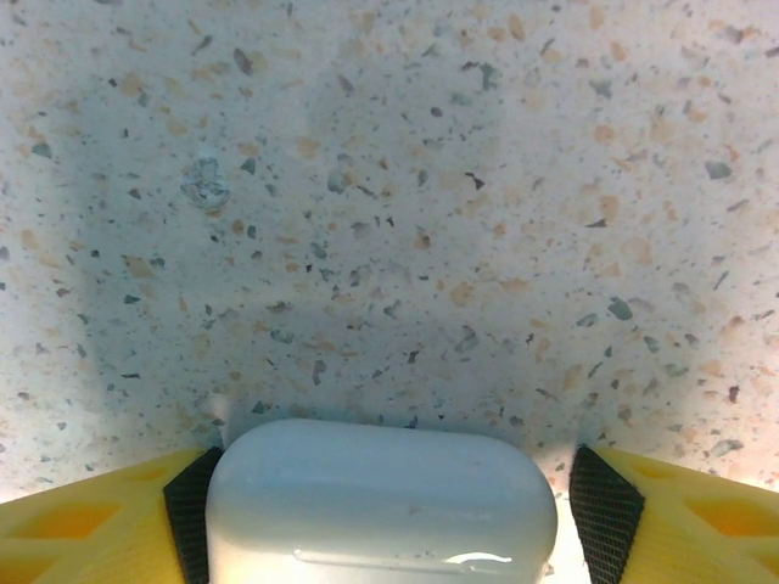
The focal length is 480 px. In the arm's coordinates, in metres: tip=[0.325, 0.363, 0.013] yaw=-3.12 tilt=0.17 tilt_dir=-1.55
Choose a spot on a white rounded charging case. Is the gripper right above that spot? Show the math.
White rounded charging case: pixel (380, 498)
Where the gripper would land: (398, 473)
Error right in the picture ≈ -0.003 m
Error up in the picture ≈ 0.007 m (measured in the arm's xy plane; from this camera angle, the point appears below the landing spot)
Picture right, in the arm's axes = (cos(yaw), sin(yaw)) = (cos(-3.12), sin(-3.12)) = (-1.000, -0.022)
Picture up, in the arm's axes = (-sin(yaw), cos(yaw)) = (0.022, -1.000)
Move = error right · picture right + error up · picture up = -0.003 · (-1.000, -0.022) + 0.007 · (0.022, -1.000) = (0.003, -0.007) m
New position = tip + move = (0.325, 0.363) + (0.003, -0.007) = (0.328, 0.356) m
Distance to move = √(0.003² + (-0.007)²) = 0.008 m
Lined up (within 0.02 m)? 0.008 < 0.02, so yes
